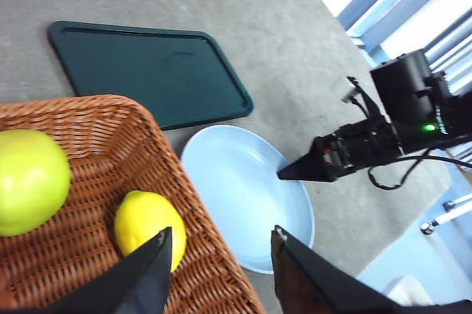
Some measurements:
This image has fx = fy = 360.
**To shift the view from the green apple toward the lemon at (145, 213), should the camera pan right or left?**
Right.

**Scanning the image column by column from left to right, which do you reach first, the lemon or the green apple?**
The green apple.

